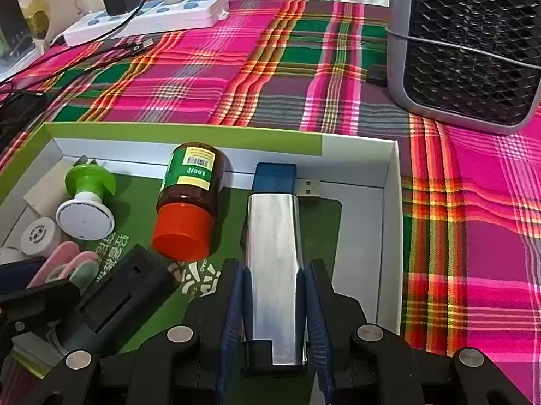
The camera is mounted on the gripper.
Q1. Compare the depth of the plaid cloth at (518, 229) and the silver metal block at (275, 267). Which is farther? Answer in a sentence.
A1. Of the plaid cloth at (518, 229) and the silver metal block at (275, 267), the one sitting further away is the plaid cloth.

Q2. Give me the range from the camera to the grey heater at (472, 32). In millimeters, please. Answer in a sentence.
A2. Looking through the camera, the grey heater at (472, 32) is about 157 mm away.

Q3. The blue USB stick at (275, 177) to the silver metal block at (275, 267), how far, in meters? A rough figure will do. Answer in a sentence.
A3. Between the blue USB stick at (275, 177) and the silver metal block at (275, 267), the distance is 0.06 m.

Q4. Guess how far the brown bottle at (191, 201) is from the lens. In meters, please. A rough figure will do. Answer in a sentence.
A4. The distance from the camera to the brown bottle at (191, 201) is 0.15 m.

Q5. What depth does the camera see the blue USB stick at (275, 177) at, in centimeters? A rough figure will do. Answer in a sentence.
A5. The camera sees the blue USB stick at (275, 177) at a depth of 17 cm.

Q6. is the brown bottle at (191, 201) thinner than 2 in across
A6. yes

